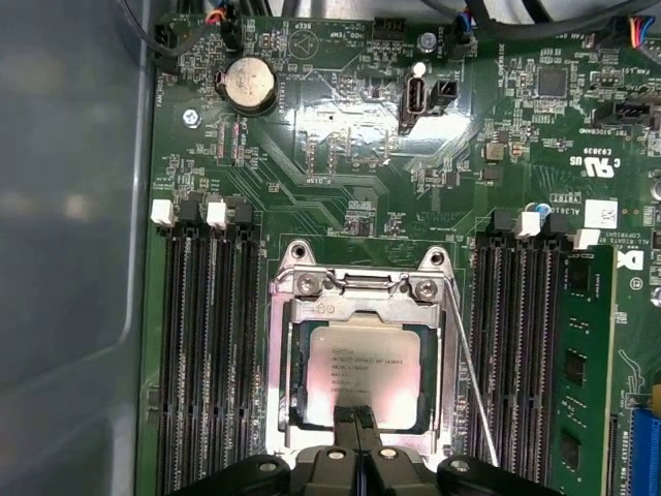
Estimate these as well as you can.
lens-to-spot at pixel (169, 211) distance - 14.9cm
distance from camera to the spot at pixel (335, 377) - 15.7cm
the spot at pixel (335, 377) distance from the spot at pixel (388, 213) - 6.8cm
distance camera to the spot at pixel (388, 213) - 16.6cm
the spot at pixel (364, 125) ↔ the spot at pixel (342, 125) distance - 0.9cm
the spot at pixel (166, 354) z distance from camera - 16.4cm
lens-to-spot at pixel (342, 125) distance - 16.6cm
